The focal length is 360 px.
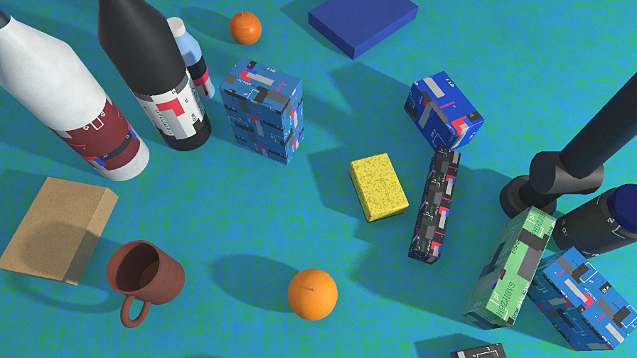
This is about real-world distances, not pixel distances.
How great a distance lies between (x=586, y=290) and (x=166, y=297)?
57.9 centimetres

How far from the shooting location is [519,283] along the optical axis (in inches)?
18.92

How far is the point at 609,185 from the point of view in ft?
2.111

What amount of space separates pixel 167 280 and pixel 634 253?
0.724 meters

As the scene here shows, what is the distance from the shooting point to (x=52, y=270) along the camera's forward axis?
1.707ft

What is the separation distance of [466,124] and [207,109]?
47.1 cm

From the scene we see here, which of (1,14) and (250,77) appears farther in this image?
(250,77)

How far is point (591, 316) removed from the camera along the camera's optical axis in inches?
18.66

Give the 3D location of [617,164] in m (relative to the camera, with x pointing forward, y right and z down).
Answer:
(0.663, 0.545, -0.027)

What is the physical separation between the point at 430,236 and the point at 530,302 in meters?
0.183

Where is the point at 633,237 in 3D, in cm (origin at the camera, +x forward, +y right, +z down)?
(47.6, 41.2, 7.7)

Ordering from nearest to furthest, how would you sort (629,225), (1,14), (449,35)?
(1,14), (629,225), (449,35)

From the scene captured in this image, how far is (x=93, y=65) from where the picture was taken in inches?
29.19

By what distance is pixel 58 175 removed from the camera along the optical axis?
0.631m

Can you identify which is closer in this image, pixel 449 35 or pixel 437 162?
pixel 437 162

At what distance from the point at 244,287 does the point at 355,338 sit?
0.182m

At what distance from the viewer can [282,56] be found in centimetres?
76.3

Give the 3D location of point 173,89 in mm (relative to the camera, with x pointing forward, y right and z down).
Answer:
(525, -209, -130)

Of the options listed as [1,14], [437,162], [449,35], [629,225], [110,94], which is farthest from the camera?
[449,35]

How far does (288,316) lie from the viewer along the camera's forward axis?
1.759 ft

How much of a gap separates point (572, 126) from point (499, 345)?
454 millimetres

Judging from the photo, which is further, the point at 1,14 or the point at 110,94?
the point at 110,94

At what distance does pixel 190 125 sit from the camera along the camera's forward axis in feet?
1.977
